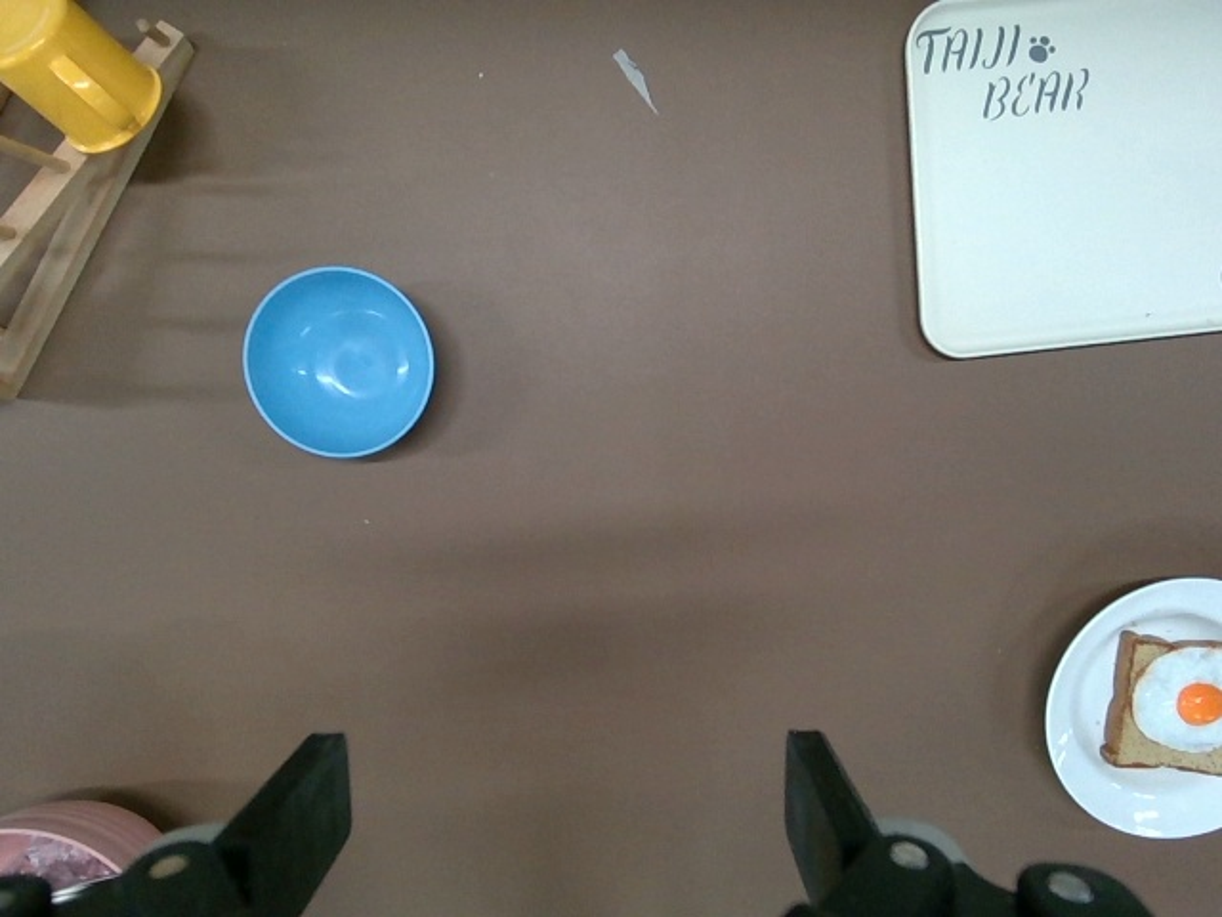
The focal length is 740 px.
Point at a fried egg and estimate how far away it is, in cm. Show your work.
Location: (1177, 696)
Endpoints: (1177, 650), (1177, 749)
Span in pixels = 749 - 650 = 99 px
True span ≈ 8.2 cm
Depth = focal length × true span / span in pixels = 740 × 8.2 / 99 = 61.3 cm
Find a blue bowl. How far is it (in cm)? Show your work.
Location: (337, 354)
Endpoints: (270, 293), (407, 431)
Span in pixels = √((407 - 270)² + (431 - 293)²) = 194 px
True span ≈ 13.6 cm
Depth = focal length × true span / span in pixels = 740 × 13.6 / 194 = 51.9 cm
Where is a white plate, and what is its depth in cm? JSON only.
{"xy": [1138, 801], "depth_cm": 60.6}
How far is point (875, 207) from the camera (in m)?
0.566
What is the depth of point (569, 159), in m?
0.556
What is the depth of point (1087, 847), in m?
0.631
